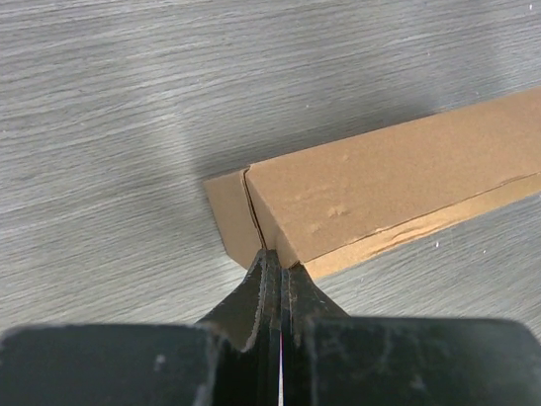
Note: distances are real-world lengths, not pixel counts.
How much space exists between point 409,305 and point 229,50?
0.721 ft

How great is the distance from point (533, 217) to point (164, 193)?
305 mm

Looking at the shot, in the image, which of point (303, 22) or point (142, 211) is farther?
point (303, 22)

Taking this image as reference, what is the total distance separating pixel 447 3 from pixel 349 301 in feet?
0.763

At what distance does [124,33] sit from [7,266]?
0.140 meters

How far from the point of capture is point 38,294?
212 millimetres

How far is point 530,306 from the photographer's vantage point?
12.91 inches

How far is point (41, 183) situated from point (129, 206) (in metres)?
0.045

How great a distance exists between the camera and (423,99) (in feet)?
0.928

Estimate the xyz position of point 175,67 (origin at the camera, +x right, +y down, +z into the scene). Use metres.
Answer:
(-0.055, -0.078, 0.229)

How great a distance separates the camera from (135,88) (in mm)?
223

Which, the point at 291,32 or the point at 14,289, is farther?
the point at 291,32

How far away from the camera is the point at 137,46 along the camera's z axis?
222 mm

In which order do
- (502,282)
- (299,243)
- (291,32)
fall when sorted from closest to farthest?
1. (299,243)
2. (291,32)
3. (502,282)

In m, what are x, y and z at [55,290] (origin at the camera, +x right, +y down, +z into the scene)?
(-0.117, 0.048, 0.214)

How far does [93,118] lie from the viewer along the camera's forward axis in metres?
0.217

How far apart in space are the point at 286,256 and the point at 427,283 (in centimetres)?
19.8

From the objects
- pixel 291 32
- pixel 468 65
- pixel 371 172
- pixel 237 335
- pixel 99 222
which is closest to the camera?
pixel 237 335

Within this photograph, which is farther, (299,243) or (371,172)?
(371,172)

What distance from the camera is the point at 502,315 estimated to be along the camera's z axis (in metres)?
0.318

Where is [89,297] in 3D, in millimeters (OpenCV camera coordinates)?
(-101, 53, 220)

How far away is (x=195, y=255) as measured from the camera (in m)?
0.237

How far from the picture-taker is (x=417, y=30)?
0.279 m
